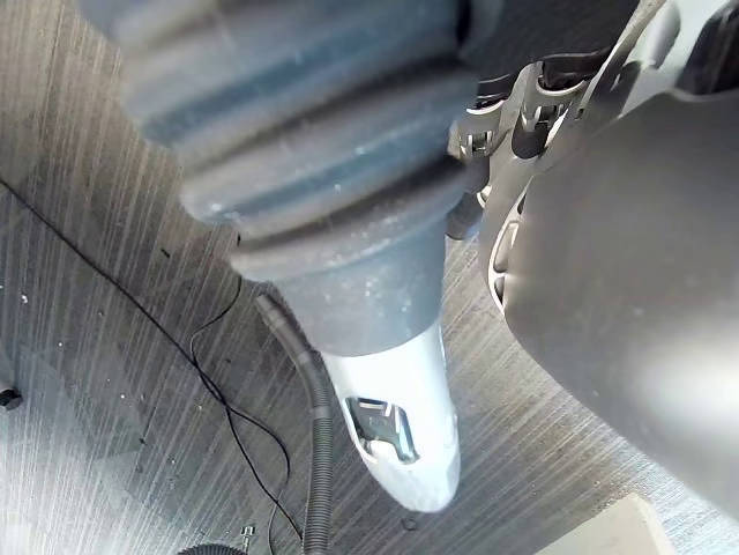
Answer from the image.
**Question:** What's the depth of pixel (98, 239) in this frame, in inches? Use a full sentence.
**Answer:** The range from the camera to pixel (98, 239) is 32.7 inches.

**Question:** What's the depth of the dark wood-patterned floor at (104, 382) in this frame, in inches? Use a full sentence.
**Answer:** The range from the camera to the dark wood-patterned floor at (104, 382) is 40.8 inches.

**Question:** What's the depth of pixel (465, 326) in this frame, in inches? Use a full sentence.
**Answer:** The range from the camera to pixel (465, 326) is 25.9 inches.

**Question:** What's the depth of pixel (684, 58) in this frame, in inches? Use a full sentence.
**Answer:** The range from the camera to pixel (684, 58) is 2.6 inches.

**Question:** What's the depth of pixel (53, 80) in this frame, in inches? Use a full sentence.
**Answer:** The range from the camera to pixel (53, 80) is 27.9 inches.

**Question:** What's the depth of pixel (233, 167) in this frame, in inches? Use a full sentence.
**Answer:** The range from the camera to pixel (233, 167) is 2.0 inches.

